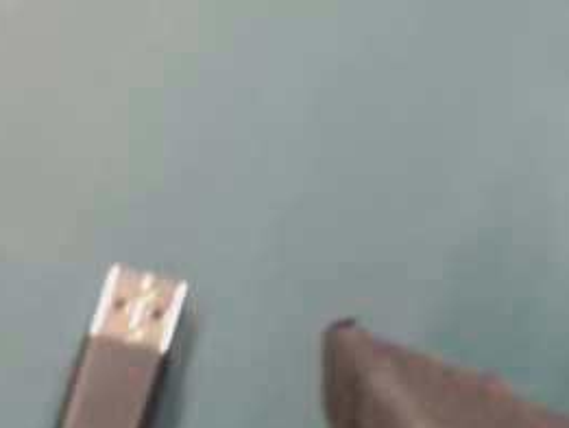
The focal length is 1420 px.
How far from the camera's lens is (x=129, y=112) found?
0.233 metres

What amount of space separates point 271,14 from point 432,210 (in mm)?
45

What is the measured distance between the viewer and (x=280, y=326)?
0.220m

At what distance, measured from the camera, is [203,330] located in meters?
0.218

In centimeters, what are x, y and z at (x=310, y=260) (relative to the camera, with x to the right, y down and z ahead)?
(0.4, 0.7, 22.5)

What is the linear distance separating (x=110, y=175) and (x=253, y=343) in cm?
3.6

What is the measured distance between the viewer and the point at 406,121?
24.0 cm

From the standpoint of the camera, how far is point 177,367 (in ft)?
0.704

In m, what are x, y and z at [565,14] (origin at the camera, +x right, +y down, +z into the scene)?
(0.048, -0.034, 0.255)

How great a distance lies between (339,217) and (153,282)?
0.035 m

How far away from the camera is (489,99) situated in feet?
0.800

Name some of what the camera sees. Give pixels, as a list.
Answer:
- USB cable (120, 381)

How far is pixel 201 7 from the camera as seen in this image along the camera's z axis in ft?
0.803

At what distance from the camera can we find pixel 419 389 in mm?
125

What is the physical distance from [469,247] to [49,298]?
67 millimetres
